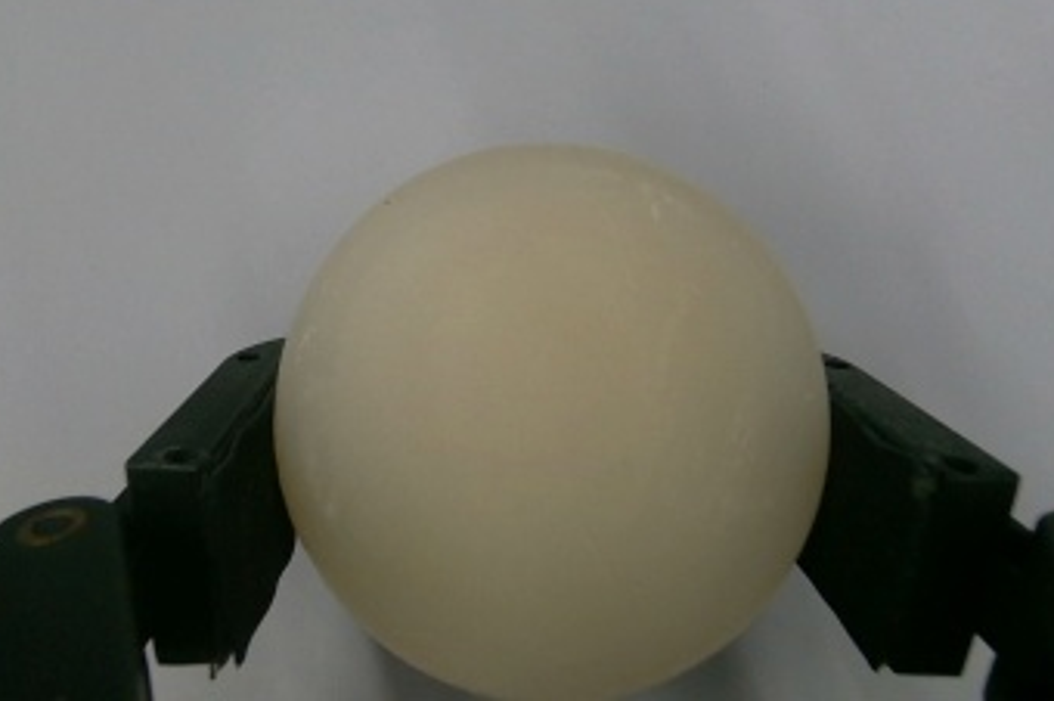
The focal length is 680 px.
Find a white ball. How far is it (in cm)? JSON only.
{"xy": [553, 417], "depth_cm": 6.5}
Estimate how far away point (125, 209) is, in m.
0.127
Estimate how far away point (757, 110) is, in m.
0.128
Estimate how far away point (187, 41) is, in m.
0.134
